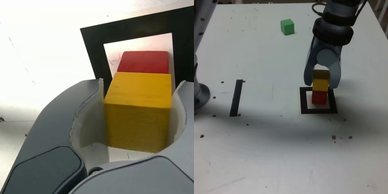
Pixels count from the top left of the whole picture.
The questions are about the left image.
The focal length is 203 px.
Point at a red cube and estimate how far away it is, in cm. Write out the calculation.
Pixel: (145, 61)
Endpoints: (120, 62), (169, 62)
Apparent size = 169 - 120 = 49 px
Real size ≈ 4.0 cm
Distance from the camera = focal length × real size / apparent size = 203 × 4.0 / 49 = 16.6 cm
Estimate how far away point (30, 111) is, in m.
0.271
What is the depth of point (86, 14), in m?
0.176
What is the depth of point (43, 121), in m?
0.088
